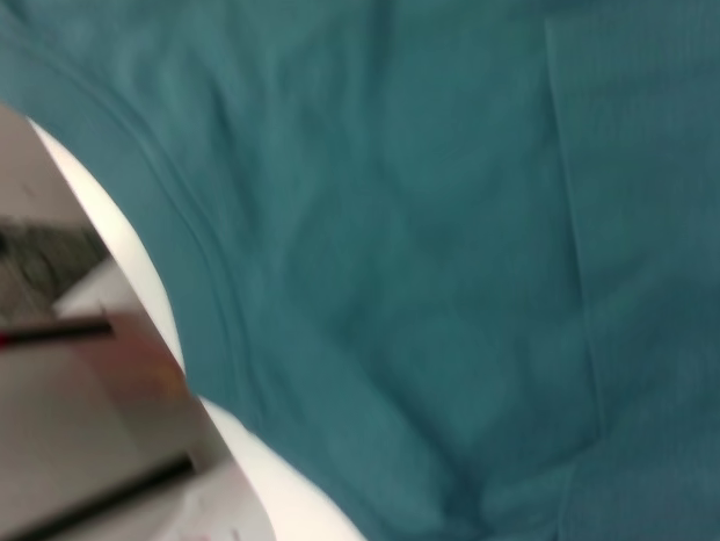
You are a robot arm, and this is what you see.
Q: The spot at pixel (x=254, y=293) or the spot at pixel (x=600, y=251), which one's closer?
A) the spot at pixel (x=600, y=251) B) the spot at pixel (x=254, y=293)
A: A
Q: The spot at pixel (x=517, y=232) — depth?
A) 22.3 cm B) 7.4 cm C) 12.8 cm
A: A
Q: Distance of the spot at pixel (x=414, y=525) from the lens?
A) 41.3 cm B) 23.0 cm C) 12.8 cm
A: B
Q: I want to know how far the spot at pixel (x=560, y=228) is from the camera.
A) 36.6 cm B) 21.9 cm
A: B
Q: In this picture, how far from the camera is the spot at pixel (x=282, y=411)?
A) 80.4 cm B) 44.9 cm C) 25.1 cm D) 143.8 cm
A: C
